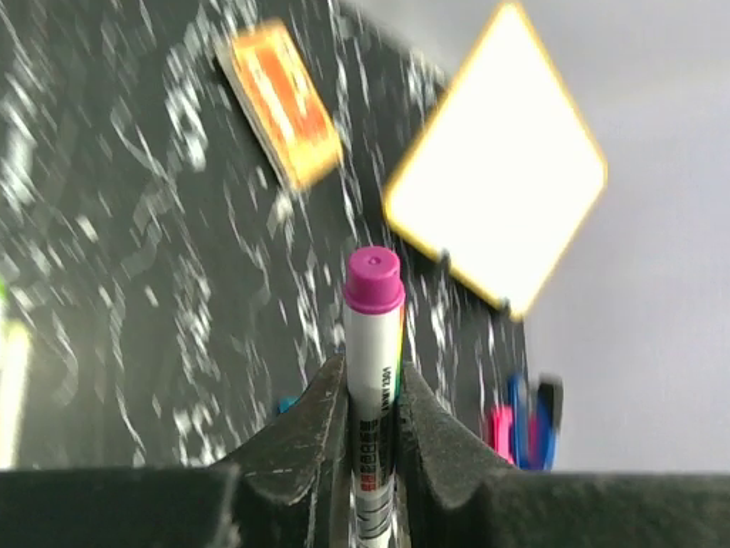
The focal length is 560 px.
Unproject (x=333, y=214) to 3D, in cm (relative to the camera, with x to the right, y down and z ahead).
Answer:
(-2.5, -4.8, 45.7)

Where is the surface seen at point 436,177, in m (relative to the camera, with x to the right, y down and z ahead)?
(0.062, -0.083, 0.487)

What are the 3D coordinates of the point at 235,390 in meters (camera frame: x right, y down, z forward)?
(-0.081, 0.073, 0.349)

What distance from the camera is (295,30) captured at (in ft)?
1.494

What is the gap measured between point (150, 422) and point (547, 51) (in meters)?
0.601

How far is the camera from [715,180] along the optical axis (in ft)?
2.236

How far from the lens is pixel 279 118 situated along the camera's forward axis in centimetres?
40.5

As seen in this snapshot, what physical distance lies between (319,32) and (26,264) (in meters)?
0.319

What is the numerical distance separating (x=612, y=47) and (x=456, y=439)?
69.9 cm

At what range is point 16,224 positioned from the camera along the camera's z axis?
264 millimetres

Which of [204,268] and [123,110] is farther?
[204,268]

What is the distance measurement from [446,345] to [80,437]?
37.7 cm

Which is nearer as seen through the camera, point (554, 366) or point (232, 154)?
point (232, 154)

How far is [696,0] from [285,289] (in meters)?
0.526

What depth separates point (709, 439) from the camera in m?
0.641

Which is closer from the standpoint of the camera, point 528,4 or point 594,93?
point 528,4

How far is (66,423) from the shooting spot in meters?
0.266

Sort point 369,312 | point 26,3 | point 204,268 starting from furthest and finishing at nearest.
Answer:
1. point 204,268
2. point 26,3
3. point 369,312

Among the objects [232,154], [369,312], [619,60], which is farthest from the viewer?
[619,60]

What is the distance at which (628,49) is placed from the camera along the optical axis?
663 millimetres

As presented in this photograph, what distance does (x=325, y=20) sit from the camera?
49.1 centimetres

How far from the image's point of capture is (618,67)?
702 millimetres

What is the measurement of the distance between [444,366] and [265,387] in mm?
245
